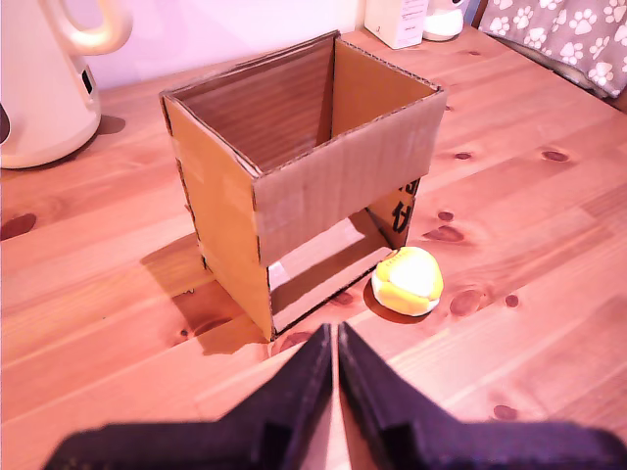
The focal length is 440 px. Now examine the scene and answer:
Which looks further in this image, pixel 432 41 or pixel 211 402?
pixel 432 41

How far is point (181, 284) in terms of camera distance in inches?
15.50

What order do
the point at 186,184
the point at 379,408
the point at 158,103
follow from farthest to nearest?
the point at 158,103 > the point at 186,184 > the point at 379,408

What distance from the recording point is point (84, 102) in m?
0.485

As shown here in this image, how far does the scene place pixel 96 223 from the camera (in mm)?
441

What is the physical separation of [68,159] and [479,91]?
533mm

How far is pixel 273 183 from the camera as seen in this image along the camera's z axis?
23.8cm

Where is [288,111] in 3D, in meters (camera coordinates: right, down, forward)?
(-0.022, -0.101, 0.349)

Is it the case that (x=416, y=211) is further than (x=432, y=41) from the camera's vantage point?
No

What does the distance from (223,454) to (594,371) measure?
376 millimetres

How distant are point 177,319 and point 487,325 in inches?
10.18

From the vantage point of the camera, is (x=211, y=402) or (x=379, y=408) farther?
(x=211, y=402)

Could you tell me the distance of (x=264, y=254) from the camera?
273 mm

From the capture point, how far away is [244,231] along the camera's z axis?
27.3 centimetres

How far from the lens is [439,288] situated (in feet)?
1.173

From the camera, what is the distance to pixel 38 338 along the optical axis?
1.171 feet

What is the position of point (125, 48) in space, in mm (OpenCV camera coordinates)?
(-251, -251, 585)

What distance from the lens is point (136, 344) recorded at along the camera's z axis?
0.355m

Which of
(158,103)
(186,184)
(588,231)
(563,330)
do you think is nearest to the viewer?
(186,184)

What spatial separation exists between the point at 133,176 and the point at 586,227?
0.478m

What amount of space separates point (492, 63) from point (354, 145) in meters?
0.519

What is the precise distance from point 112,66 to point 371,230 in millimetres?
431

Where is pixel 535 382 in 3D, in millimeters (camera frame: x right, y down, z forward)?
(166, 109, 338)
